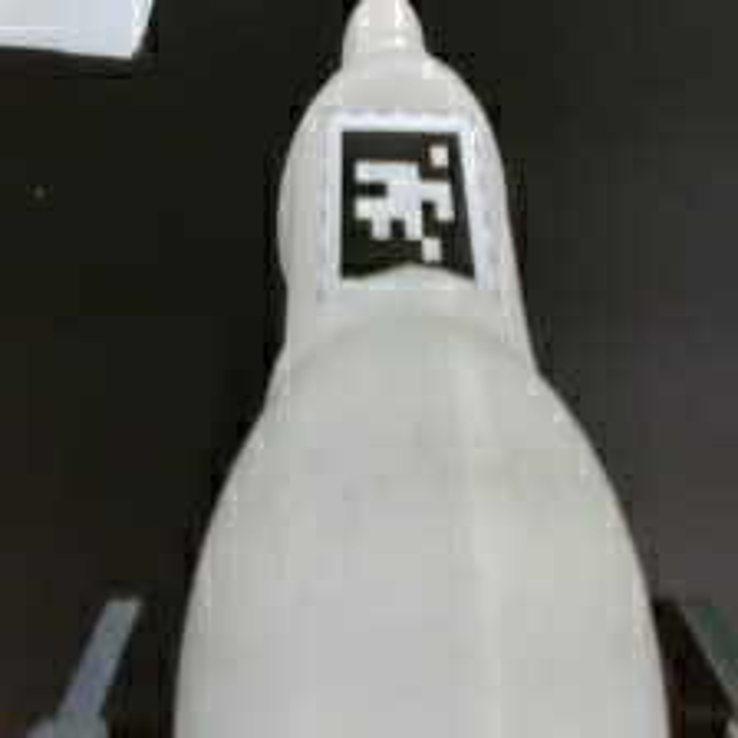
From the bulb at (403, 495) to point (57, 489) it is 95 millimeters.
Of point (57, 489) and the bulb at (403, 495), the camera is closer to the bulb at (403, 495).
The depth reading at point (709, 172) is 142 millimeters.
